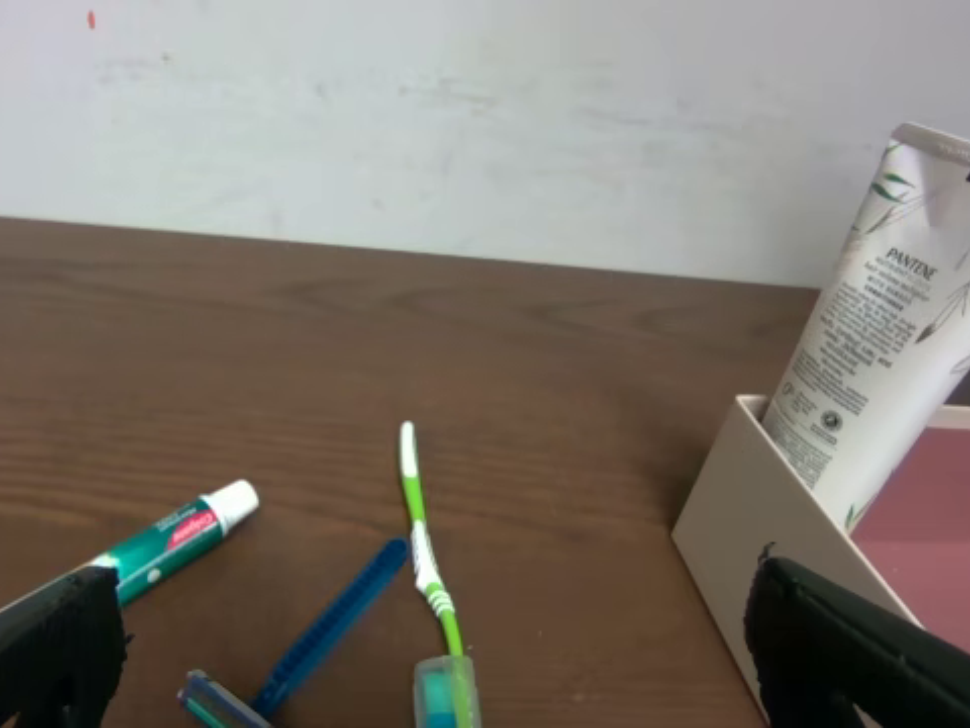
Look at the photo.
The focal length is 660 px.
Question: To center the gripper on the tube at (x=954, y=243), go left or right?
Options: right | left
Answer: right

